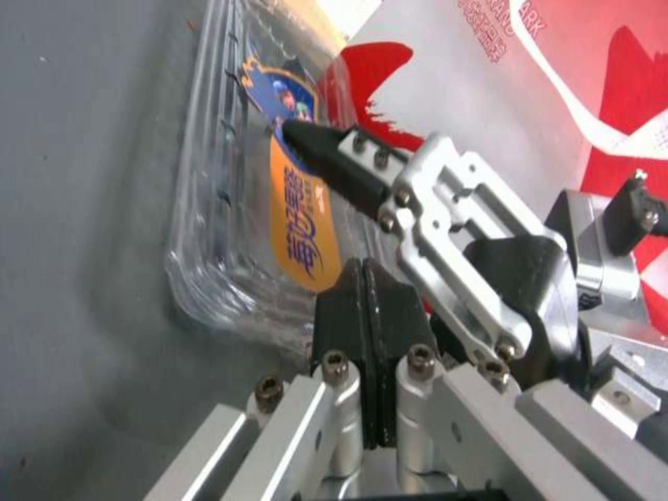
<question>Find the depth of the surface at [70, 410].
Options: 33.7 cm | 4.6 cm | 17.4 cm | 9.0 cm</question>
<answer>9.0 cm</answer>
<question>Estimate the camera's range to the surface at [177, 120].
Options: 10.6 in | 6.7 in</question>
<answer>6.7 in</answer>
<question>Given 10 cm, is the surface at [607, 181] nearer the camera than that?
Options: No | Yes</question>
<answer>No</answer>
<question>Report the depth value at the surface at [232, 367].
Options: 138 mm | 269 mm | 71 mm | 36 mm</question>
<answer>138 mm</answer>
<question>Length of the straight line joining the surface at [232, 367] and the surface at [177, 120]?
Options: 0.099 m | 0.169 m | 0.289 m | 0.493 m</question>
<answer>0.099 m</answer>
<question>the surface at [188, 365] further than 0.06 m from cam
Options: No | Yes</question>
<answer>Yes</answer>
